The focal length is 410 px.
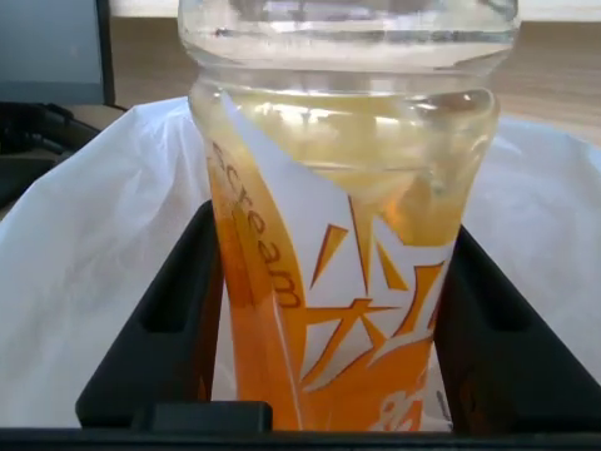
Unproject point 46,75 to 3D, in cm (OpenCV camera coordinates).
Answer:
(-18.4, -10.9, 29.1)

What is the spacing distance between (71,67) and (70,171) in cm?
20.2

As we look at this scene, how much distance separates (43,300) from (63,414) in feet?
0.13

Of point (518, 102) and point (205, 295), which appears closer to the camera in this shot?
point (205, 295)

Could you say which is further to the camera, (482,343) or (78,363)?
(78,363)

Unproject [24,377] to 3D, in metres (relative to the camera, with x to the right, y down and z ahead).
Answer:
(-0.079, 0.044, 0.115)

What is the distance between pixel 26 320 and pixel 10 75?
26.0 cm

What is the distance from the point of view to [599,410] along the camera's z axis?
6.5 cm

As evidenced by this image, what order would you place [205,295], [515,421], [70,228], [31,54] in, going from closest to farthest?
[515,421] < [205,295] < [70,228] < [31,54]

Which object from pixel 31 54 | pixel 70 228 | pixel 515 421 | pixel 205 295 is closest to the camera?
pixel 515 421

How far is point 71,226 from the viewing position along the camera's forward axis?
13.2cm

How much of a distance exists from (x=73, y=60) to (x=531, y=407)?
0.33 meters

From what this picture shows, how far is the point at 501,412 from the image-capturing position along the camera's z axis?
68 millimetres

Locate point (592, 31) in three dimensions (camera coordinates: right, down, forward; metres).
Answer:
(0.200, -0.132, 0.282)

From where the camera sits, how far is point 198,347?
0.08 m

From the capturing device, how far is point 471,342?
0.08m

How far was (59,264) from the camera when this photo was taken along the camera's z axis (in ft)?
0.42

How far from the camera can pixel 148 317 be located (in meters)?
0.08

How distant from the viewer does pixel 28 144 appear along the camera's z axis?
47.7 cm

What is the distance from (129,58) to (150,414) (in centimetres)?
42.6

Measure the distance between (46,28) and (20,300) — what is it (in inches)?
9.84

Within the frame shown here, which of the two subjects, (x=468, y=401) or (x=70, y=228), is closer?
(x=468, y=401)

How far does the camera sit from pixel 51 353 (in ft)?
0.41
